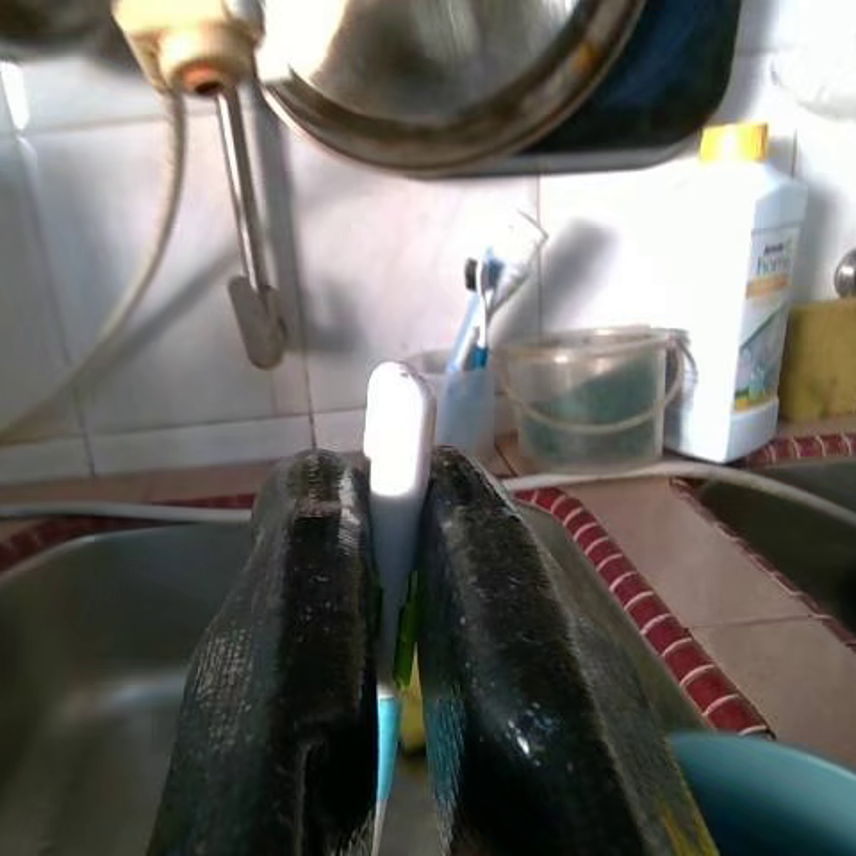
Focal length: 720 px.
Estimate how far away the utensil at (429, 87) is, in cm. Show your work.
Physical size ≈ 21.2 cm
Opposite edges: (266, 87), (592, 87)
Size in the image = 592 − 266 = 326 px
Depth = focal length × physical size ÷ size in the image = 720 × 21.2 ÷ 326 = 46.8 cm
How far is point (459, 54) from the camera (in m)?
0.44
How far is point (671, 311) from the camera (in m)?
0.51
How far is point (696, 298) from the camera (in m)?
0.49
